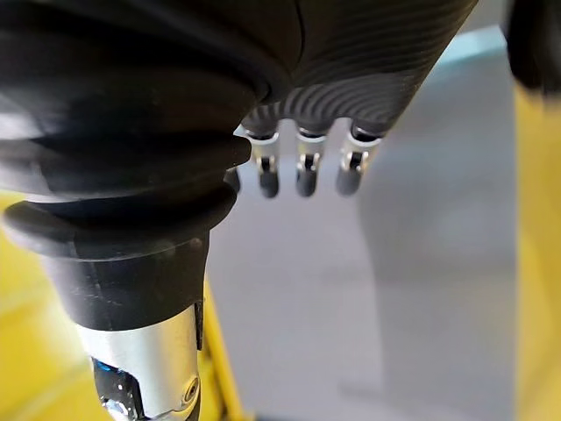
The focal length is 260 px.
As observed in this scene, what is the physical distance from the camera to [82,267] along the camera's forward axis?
0.199 ft

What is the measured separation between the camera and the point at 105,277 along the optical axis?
64 mm

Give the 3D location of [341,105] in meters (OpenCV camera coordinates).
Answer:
(0.025, -0.043, 0.099)

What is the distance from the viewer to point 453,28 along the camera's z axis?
0.069 metres

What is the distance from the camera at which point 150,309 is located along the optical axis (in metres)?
0.071

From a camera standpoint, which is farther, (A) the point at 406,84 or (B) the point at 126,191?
(A) the point at 406,84

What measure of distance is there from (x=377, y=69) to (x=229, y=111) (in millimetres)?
48

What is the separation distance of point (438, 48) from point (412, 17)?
15 mm

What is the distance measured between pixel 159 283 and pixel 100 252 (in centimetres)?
1.8

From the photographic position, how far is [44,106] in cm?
3.9

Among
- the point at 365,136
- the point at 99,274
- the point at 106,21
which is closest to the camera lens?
the point at 106,21

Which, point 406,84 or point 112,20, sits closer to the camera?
point 112,20

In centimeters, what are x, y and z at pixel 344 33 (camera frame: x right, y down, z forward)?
(1.7, -4.5, 6.2)

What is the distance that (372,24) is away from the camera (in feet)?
0.202

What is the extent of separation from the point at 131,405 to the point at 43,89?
0.084 metres

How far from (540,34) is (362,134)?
168 millimetres

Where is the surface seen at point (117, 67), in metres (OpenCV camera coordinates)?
(-0.024, -0.024, 0.040)

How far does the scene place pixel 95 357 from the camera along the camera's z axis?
68 millimetres

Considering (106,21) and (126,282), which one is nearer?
(106,21)

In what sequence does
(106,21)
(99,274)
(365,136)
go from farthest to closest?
1. (365,136)
2. (99,274)
3. (106,21)

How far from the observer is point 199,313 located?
0.269 feet

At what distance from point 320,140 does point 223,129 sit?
10.0 cm

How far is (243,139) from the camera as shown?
0.236ft
